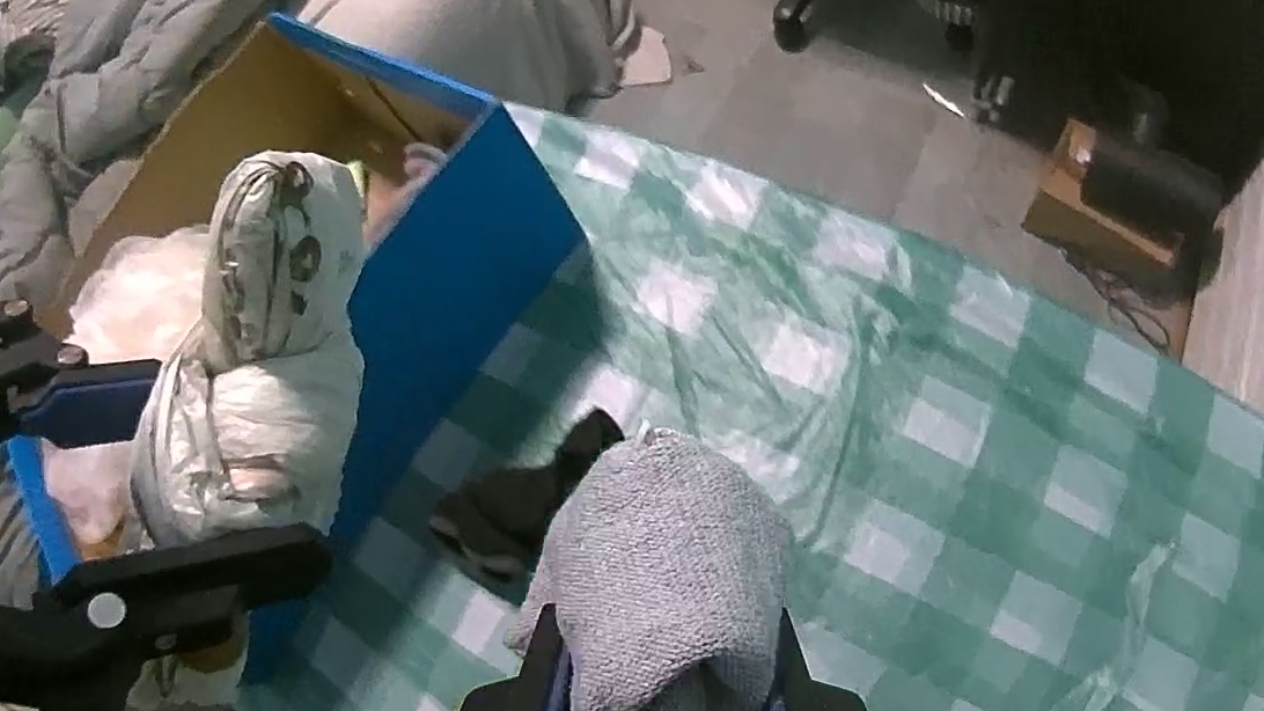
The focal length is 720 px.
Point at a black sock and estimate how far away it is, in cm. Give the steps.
Pixel: (529, 500)
Opposite edges: (462, 558), (605, 411)
Size in pixels = sqrt((605 - 462)^2 + (558 - 411)^2) = 205 px
Physical size: about 8.4 cm
Depth = focal length * physical size / size in pixels = 720 * 8.4 / 205 = 29.5 cm
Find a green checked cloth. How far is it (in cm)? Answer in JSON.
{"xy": [1040, 513], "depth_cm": 26.4}
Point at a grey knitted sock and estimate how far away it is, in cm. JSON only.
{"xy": [670, 594], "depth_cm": 8.7}
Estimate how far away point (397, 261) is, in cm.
24.9
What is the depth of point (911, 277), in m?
0.296
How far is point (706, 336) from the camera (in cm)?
31.4
